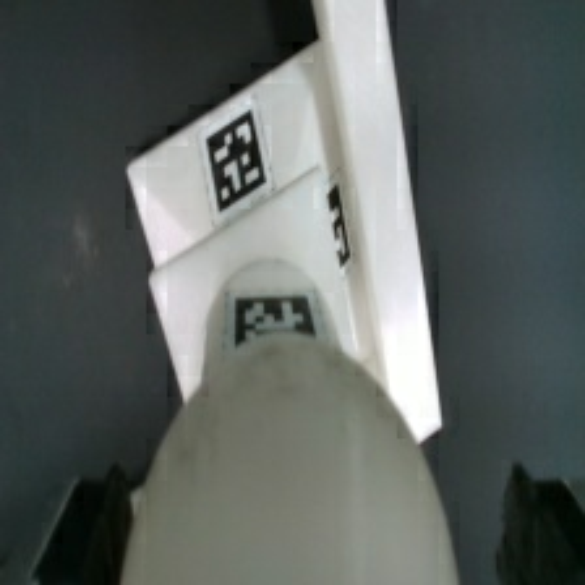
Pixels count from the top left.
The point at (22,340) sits 19.0 cm from the camera.
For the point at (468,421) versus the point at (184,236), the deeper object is the point at (468,421).
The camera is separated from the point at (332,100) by 17.2 cm.
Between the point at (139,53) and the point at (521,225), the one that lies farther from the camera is the point at (521,225).
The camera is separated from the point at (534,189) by 20.5 cm.
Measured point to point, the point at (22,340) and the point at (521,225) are 24.1 cm apart.
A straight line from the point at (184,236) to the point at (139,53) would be 4.7 cm long.
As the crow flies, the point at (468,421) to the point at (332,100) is 12.8 cm.
